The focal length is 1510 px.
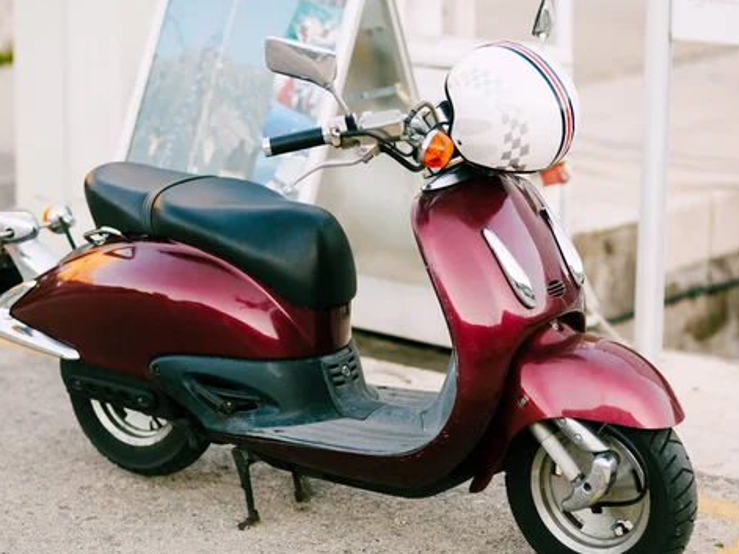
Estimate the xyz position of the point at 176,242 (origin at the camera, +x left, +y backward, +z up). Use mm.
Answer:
(531, -4139, 95)

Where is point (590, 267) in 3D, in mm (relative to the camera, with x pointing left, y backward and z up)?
(-962, -6557, 41)

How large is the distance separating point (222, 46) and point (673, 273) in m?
2.67

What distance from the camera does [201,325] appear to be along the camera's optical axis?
4051 mm

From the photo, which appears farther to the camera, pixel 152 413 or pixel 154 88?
pixel 154 88

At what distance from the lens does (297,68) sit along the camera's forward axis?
358cm

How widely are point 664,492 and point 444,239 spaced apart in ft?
2.64

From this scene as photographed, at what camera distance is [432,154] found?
363 centimetres

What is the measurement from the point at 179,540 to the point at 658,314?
2128 mm

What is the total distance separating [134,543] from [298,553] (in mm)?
450

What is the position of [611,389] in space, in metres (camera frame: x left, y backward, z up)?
(-0.57, -3.53, -0.26)

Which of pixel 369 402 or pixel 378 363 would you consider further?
pixel 378 363

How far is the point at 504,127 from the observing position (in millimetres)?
3604

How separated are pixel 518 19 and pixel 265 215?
8120 millimetres

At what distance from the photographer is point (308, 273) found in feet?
13.1

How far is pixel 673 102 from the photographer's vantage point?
31.3ft

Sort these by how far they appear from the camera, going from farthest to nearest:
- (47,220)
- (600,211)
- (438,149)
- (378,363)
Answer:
1. (600,211)
2. (378,363)
3. (47,220)
4. (438,149)

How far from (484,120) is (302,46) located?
0.47m

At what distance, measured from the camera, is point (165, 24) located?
5538mm

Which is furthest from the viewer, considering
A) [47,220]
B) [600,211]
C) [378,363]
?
[600,211]

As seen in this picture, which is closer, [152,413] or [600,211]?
[152,413]

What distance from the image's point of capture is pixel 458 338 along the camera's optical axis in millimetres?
3665

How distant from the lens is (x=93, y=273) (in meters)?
4.21
